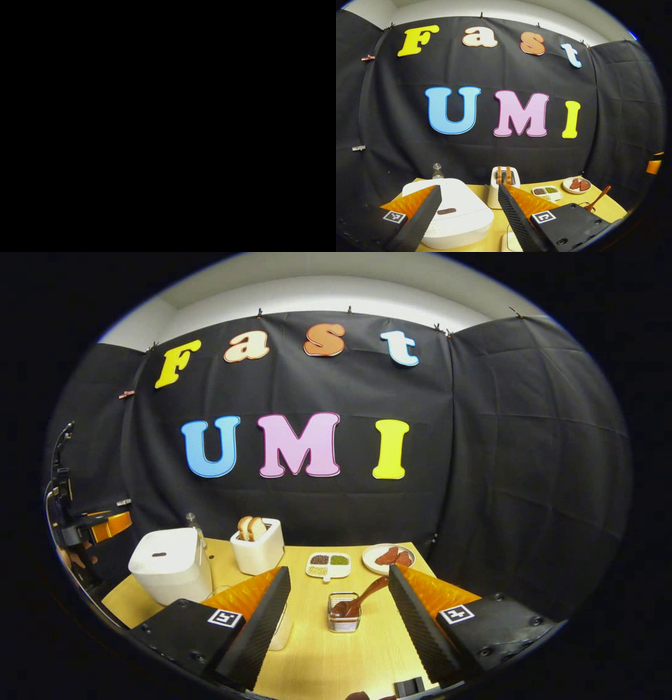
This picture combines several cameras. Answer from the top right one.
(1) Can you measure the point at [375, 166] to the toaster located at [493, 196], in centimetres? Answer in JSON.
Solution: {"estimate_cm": 83.5}
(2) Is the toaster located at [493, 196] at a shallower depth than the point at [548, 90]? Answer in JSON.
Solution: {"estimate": true}
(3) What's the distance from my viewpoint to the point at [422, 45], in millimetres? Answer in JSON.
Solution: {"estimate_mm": 601}
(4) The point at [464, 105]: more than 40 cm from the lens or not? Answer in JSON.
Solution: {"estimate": true}
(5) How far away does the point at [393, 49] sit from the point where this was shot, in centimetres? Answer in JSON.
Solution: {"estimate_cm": 53.3}
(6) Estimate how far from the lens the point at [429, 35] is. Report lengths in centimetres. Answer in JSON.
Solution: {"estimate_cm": 60.8}
